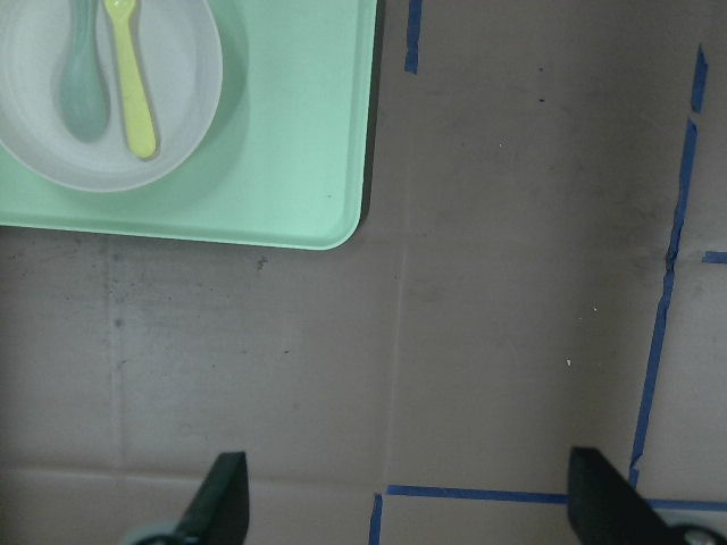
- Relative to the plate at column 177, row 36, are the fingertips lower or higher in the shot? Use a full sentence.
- The fingertips are lower in the shot.
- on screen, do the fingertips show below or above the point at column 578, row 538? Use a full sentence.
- In the photo, the fingertips are above the point at column 578, row 538.
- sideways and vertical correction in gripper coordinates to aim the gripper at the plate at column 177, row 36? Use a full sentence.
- In the gripper's own frame, pointing the fingers straight at the plate at column 177, row 36 calls for a shift of 16.3 centimeters to the left and 22.1 centimeters up.
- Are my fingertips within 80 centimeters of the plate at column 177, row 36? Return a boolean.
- True
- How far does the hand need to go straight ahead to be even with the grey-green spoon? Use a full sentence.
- In the gripper's forward direction, the gap from the tips to the grey-green spoon measures 28.2 centimeters.
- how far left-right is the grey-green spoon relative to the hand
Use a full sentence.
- In the left-right direction, the grey-green spoon is displaced from the claw by 24.1 centimeters to the left.
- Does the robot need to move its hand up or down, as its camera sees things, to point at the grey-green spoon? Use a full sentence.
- Per the wrist feed, pointing the jaws at the grey-green spoon needs a move up.
